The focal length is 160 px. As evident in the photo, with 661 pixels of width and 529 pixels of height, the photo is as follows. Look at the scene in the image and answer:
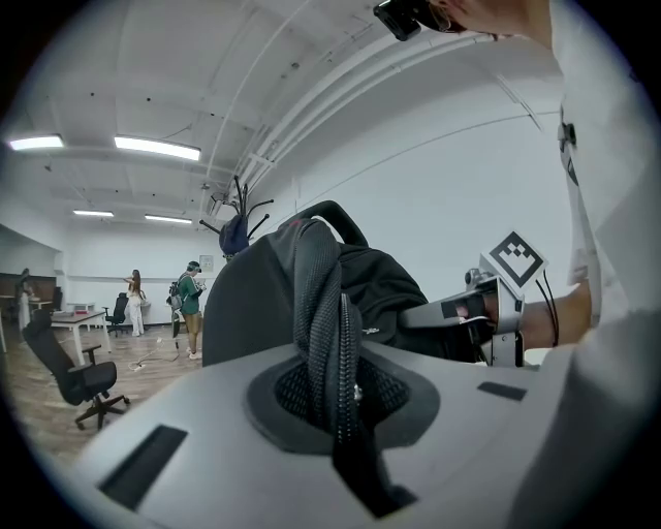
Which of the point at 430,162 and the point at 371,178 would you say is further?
the point at 371,178

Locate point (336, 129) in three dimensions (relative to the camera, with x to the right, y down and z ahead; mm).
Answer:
(42, -1601, 1513)

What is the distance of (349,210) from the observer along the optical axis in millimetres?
1366

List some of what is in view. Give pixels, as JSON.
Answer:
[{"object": "backpack", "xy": [248, 310]}]

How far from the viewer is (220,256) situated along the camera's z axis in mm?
4430

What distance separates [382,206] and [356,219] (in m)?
0.254

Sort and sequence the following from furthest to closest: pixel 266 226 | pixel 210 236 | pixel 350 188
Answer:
pixel 210 236 > pixel 266 226 > pixel 350 188

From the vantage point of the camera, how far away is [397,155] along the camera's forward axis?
3.463 ft

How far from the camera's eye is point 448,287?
32.80 inches

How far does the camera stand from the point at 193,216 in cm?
322.1

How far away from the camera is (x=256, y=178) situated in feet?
6.480

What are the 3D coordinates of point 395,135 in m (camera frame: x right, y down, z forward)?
(0.533, -1.096, 1.054)

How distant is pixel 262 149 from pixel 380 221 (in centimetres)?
157.9

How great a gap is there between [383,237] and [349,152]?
38.61 inches

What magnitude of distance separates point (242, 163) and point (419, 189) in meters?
2.652

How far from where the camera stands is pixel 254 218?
2957 mm

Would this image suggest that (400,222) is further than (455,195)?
Yes

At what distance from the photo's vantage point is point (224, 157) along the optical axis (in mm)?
2204
